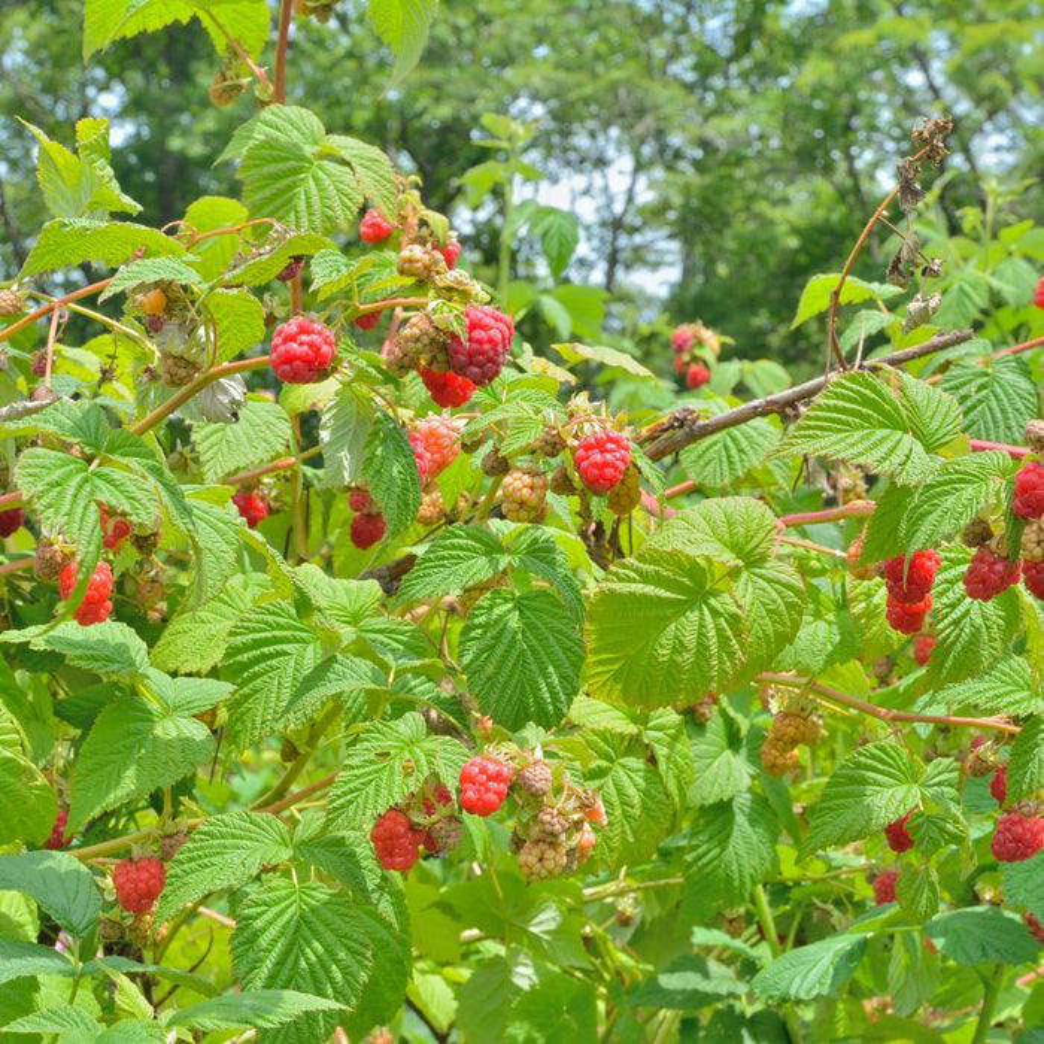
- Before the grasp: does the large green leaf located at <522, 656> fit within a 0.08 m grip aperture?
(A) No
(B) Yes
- B
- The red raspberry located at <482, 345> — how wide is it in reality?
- 0.016 m
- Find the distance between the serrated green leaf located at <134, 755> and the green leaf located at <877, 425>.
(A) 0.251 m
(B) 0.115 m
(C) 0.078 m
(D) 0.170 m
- A
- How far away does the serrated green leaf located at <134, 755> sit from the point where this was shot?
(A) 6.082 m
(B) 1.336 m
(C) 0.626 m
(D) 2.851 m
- C
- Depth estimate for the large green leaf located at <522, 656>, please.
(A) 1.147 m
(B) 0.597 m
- B
